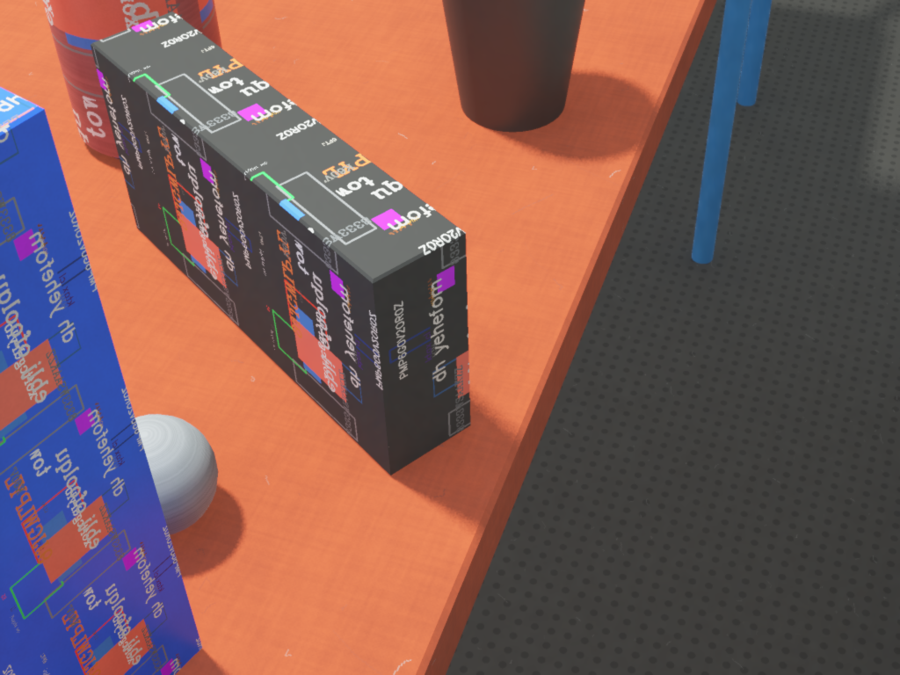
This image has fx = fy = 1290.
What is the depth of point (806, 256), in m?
1.695
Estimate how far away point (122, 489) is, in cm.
32.9
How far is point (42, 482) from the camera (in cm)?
30.3
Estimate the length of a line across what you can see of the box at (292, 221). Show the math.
Real span ≈ 19.3 cm
Edge pixels: (104, 38), (470, 395)
Span in pixels = √((470 - 104)² + (395 - 38)²) = 511 px
